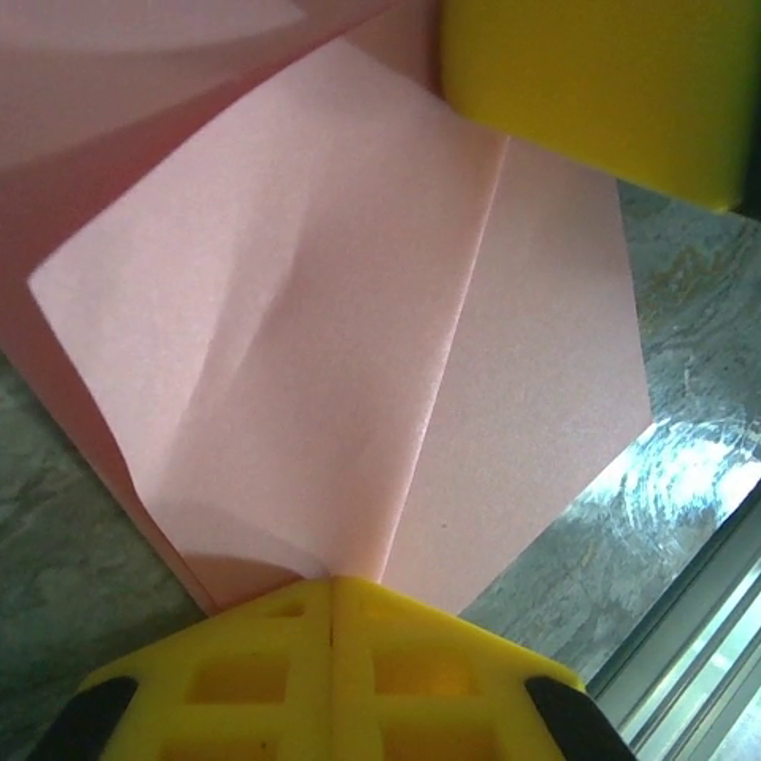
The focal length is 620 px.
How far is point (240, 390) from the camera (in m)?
0.077
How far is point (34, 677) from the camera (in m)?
0.071
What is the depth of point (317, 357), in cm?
8.1
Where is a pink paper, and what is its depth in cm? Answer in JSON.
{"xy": [232, 260], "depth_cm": 7.1}
